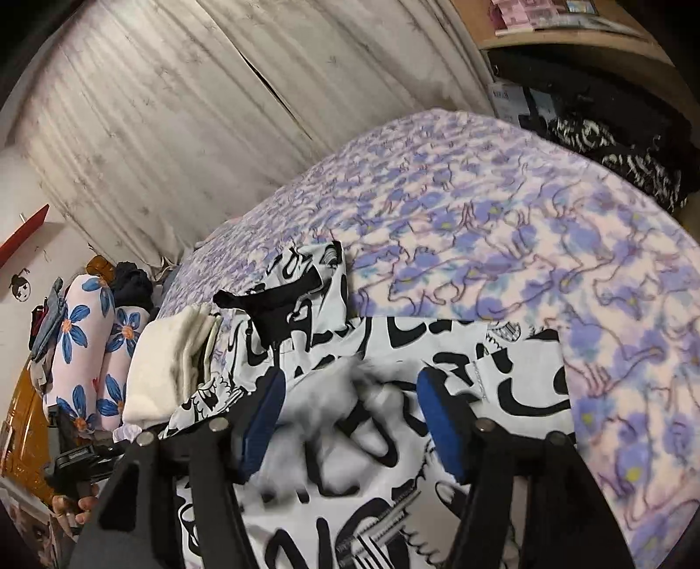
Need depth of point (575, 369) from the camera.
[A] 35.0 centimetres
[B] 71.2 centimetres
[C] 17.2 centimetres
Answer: C
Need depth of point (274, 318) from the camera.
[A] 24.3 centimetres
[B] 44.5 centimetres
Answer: B
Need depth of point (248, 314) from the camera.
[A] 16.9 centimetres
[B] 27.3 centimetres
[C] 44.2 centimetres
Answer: C
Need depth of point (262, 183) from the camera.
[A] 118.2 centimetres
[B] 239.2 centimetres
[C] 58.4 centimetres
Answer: A
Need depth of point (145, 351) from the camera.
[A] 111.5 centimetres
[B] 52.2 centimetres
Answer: B
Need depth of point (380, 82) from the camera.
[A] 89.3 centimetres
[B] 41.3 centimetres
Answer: A
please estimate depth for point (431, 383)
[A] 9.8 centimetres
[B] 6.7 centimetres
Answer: A
